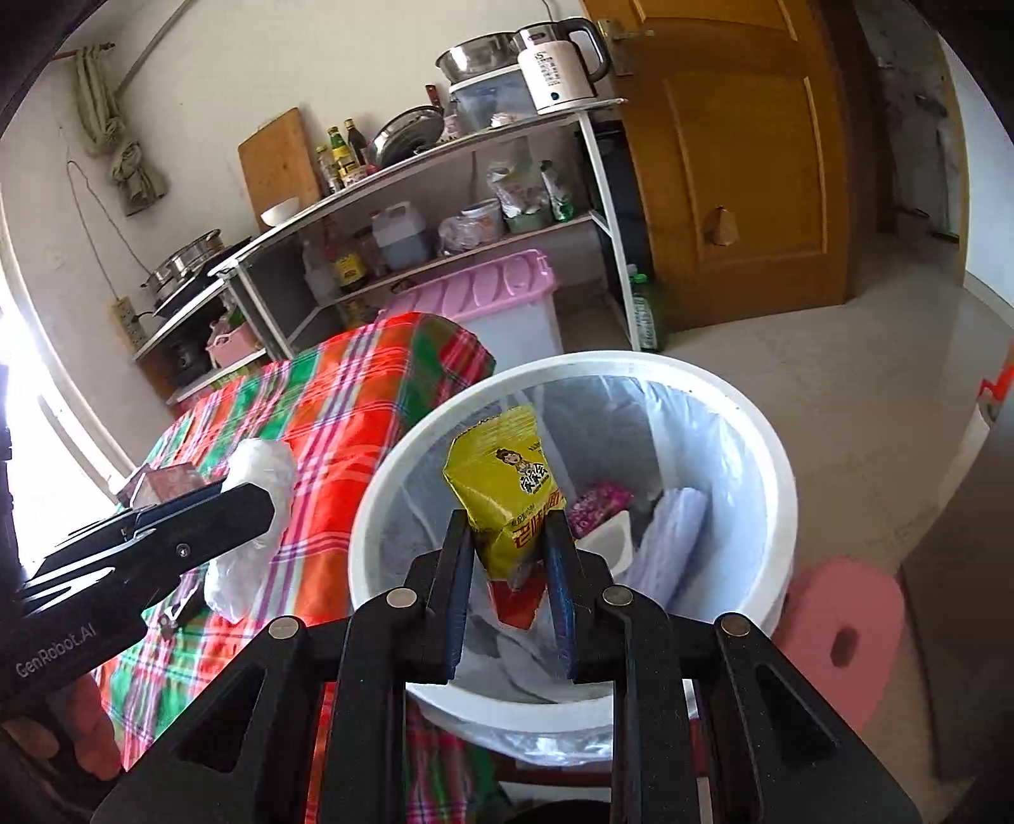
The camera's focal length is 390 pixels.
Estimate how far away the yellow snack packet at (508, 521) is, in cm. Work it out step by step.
True span ≈ 2.9 cm
Edge pixels: (474, 535), (565, 500)
Apparent span = √((565 - 474)² + (535 - 500)²) = 97 px
Distance = focal length · true span / apparent span = 390 · 2.9 / 97 = 11.7 cm
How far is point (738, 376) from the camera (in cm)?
91.5
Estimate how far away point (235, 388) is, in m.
0.48
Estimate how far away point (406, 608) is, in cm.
7.4
